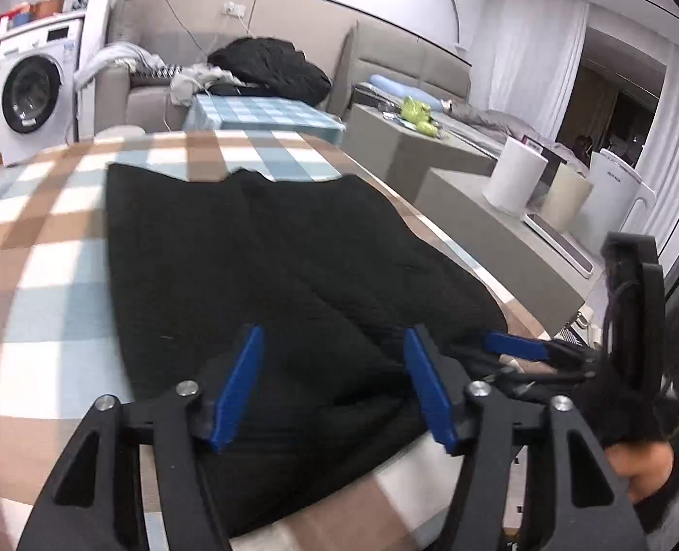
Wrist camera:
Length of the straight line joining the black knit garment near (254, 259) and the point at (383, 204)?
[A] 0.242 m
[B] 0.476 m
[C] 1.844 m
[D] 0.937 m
A

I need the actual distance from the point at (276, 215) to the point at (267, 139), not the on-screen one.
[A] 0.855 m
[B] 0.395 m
B

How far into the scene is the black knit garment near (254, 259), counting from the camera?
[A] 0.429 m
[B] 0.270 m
B

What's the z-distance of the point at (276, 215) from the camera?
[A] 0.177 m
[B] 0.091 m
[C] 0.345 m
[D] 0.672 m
C

